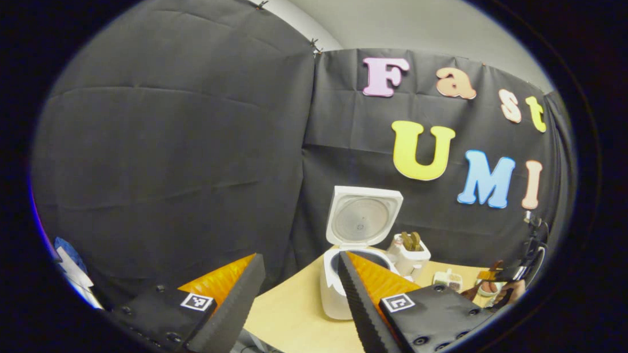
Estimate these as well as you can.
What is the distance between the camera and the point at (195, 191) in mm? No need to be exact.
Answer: approx. 592 millimetres
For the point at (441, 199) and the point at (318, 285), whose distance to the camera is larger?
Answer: the point at (441, 199)
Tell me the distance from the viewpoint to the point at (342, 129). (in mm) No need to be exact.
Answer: approx. 1082 millimetres
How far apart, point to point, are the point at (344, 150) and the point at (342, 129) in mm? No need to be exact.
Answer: approx. 148 millimetres
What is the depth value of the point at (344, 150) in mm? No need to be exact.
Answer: approx. 1078 millimetres
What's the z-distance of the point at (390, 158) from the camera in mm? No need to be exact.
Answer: approx. 952 millimetres
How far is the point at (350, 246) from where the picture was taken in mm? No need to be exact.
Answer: approx. 654 millimetres
